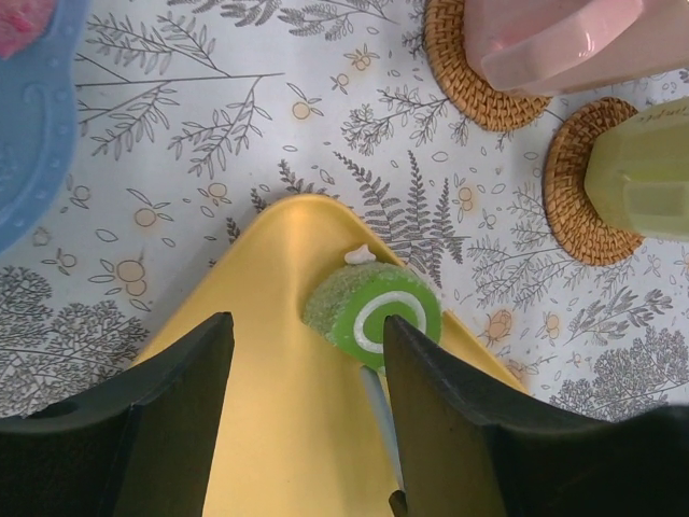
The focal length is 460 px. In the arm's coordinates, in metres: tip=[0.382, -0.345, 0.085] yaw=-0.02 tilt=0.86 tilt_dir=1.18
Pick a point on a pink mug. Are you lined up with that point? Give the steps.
Pink mug: pixel (549, 47)
Where the gripper would land, going straight down: (249, 290)
Error right in the image ≈ 0.075 m
Error up in the image ≈ 0.090 m
Image right, in the arm's axes = (cos(yaw), sin(yaw)) = (cos(-0.02), sin(-0.02)) = (1.000, -0.020)
Image up, in the arm's axes = (-sin(yaw), cos(yaw)) = (0.020, 1.000)
Move = error right * image right + error up * image up = 0.075 * (1.000, -0.020) + 0.090 * (0.020, 1.000) = (0.077, 0.088) m
Goal = tip + move = (0.382, -0.345) + (0.077, 0.088) = (0.459, -0.257) m
Length of the move = sqrt(0.077^2 + 0.088^2) = 0.117 m
Lined up (within 0.02 m)? 0.117 >= 0.02, so no
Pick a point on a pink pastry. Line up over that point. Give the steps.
Pink pastry: pixel (3, 24)
Where the gripper would land, going straight down: (249, 290)
Error right in the image ≈ -0.089 m
Error up in the image ≈ 0.095 m
Image right, in the arm's axes = (cos(yaw), sin(yaw)) = (cos(-0.02), sin(-0.02)) = (1.000, -0.020)
Image up, in the arm's axes = (-sin(yaw), cos(yaw)) = (0.020, 1.000)
Move = error right * image right + error up * image up = -0.089 * (1.000, -0.020) + 0.095 * (0.020, 1.000) = (-0.087, 0.097) m
Goal = tip + move = (0.382, -0.345) + (-0.087, 0.097) = (0.295, -0.248) m
Length of the move = sqrt((-0.087)^2 + 0.097^2) = 0.130 m
Lined up before the move (within 0.02 m)? 0.130 >= 0.02, so no
